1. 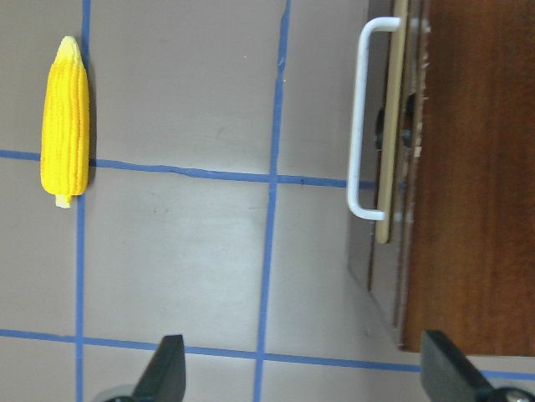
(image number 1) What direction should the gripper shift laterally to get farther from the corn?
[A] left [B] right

[B] right

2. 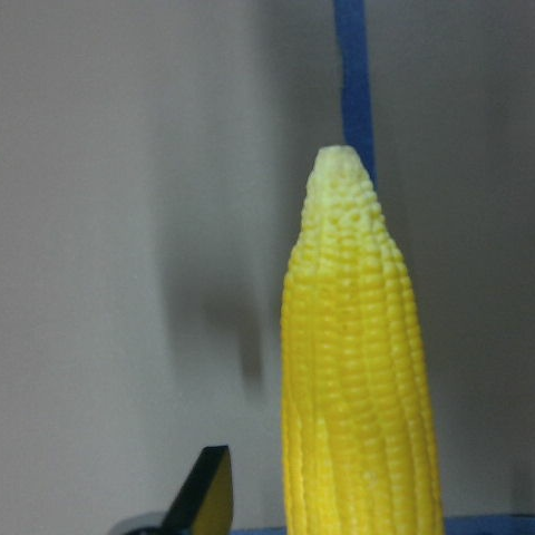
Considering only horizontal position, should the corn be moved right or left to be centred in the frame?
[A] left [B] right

[A] left

